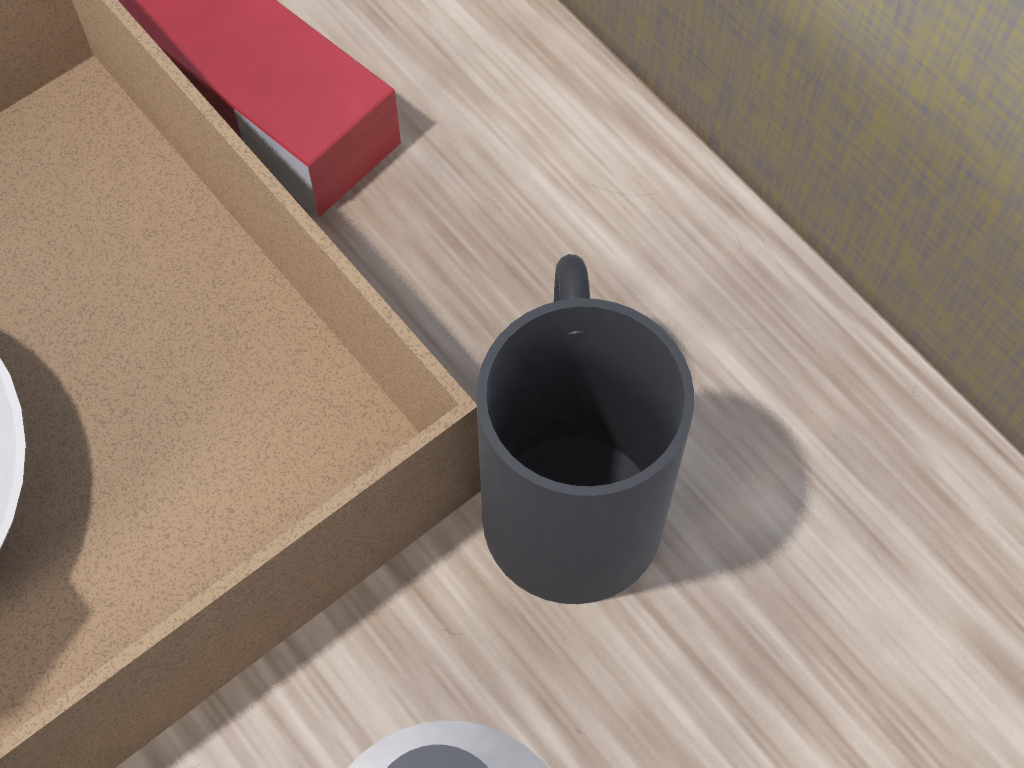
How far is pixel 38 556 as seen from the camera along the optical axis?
56.0 centimetres

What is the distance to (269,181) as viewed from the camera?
543 mm

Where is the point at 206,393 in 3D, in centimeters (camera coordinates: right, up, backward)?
(-11.6, -0.4, -58.7)

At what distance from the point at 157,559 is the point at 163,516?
0.02m

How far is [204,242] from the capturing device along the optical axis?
616mm

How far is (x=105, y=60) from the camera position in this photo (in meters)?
0.64

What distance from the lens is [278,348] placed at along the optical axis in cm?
59.6

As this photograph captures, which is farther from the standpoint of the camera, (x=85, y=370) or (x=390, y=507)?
(x=85, y=370)

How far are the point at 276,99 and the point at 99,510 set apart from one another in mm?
171

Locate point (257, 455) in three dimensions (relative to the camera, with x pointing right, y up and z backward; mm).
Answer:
(-94, -27, -577)

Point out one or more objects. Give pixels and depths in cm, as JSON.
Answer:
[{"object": "mug", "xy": [580, 428], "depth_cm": 57.1}]

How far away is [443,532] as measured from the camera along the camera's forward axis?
56.7 cm

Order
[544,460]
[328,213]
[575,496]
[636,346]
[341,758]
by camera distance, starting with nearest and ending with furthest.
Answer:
[575,496], [636,346], [341,758], [544,460], [328,213]

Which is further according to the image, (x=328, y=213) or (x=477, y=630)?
(x=328, y=213)

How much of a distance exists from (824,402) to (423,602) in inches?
6.68

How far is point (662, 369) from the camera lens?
49.4cm

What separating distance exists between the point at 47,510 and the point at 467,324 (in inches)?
6.74

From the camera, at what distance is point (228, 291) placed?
60.6 centimetres
